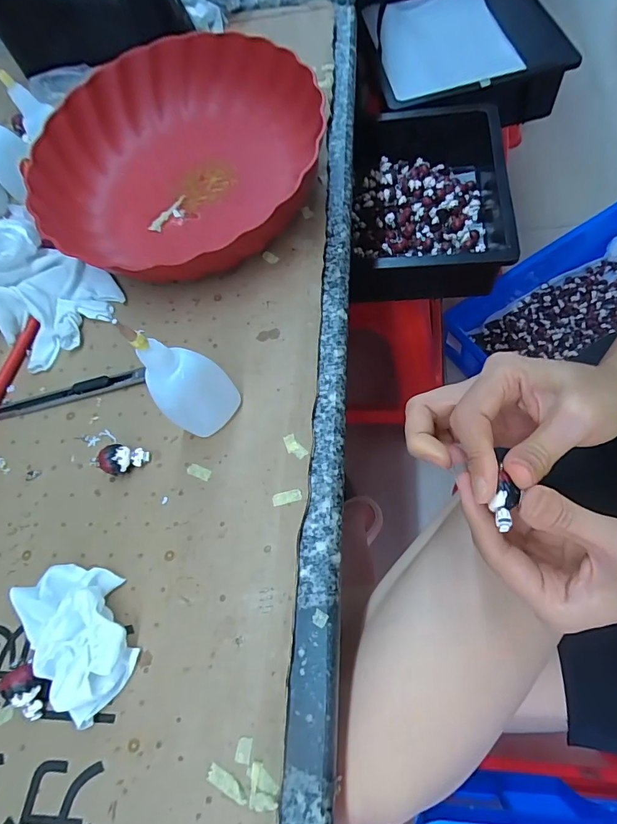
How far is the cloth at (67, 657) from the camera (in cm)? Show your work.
Edges: (45, 572), (93, 723)
True size ~ 9.0 cm
Size in pixels = sqrt((93 - 45)**2 + (723 - 572)**2) = 158 px
Focal length ~ 420 px
Distance = focal length * true size / size in pixels = 420 * 9.0 / 158 = 23.9 cm
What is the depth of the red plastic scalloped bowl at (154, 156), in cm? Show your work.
Edges: (24, 163), (318, 163)
True size ~ 24.9 cm
Size in pixels = 318 - 24 = 294 px
Distance = focal length * true size / size in pixels = 420 * 24.9 / 294 = 35.6 cm
